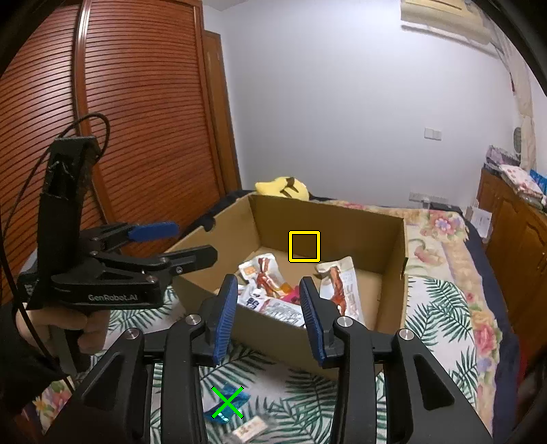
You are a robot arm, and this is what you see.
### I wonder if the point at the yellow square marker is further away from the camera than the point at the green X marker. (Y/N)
Y.

